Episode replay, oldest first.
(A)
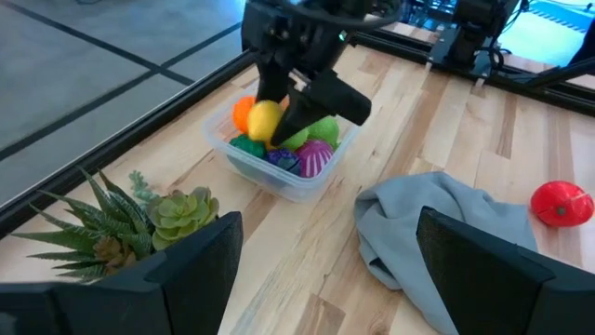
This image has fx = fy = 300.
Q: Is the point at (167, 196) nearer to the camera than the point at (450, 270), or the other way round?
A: the point at (450, 270)
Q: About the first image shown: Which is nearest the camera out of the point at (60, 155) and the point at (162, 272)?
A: the point at (162, 272)
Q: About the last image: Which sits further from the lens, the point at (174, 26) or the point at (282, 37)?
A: the point at (174, 26)
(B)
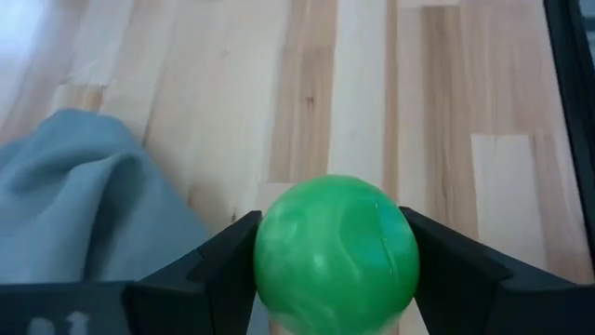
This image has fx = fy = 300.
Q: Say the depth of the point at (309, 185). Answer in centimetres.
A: 8.4 cm
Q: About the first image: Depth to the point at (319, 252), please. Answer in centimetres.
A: 34.1 cm
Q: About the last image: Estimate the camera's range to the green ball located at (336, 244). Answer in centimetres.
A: 7.1 cm
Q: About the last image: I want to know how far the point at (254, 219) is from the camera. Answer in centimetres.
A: 9.8 cm
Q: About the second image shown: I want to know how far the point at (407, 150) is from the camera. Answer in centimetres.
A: 18.8 cm
